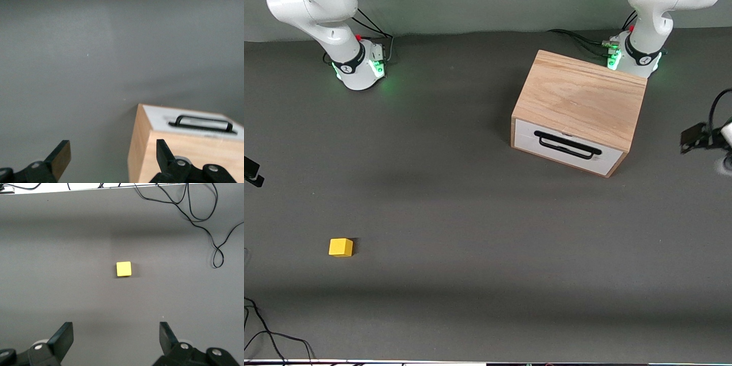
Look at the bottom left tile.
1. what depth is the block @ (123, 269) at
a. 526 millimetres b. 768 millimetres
a. 526 millimetres
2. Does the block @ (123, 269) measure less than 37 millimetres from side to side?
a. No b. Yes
a. No
